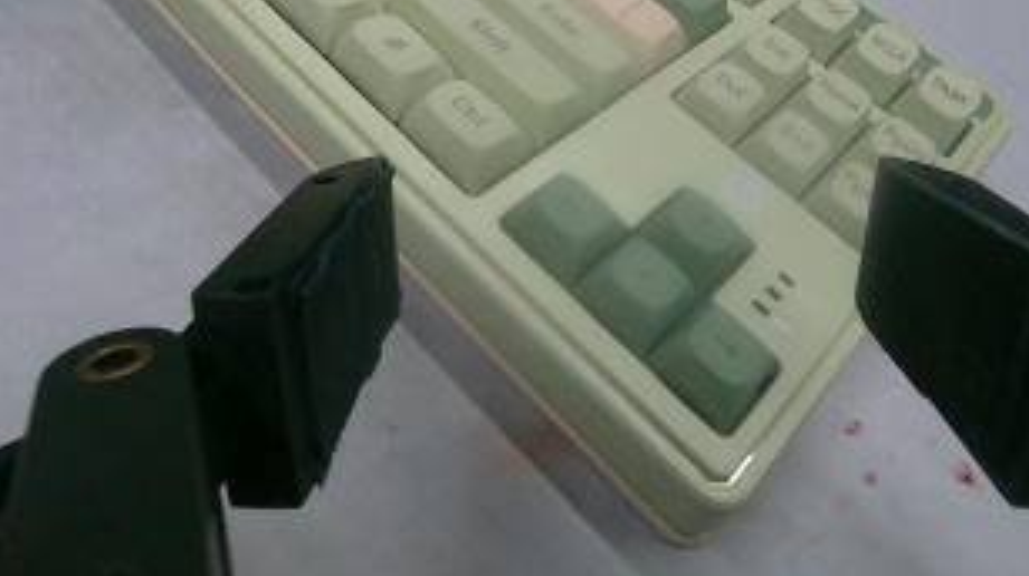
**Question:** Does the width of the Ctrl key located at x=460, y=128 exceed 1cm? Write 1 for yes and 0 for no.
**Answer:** 1

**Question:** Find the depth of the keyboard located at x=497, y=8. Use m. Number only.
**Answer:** 0.173

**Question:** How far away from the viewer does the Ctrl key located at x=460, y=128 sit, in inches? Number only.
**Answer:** 5.7

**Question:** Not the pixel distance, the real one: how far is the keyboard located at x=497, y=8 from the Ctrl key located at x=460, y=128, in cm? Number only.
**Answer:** 4.2

